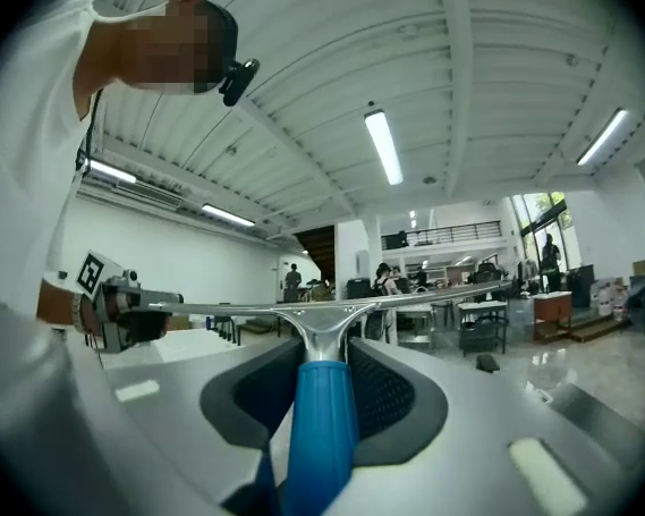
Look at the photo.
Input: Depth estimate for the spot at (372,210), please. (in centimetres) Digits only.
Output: 338
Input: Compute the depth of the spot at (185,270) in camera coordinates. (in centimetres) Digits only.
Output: 340
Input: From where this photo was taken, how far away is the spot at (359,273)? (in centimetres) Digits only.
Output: 463
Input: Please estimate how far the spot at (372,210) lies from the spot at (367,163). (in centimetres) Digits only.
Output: 124
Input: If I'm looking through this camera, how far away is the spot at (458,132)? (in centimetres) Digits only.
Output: 130
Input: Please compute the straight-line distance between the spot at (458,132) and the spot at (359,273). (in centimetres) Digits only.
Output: 382
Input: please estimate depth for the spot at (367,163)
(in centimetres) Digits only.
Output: 226
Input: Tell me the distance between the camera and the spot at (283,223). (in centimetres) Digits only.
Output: 425
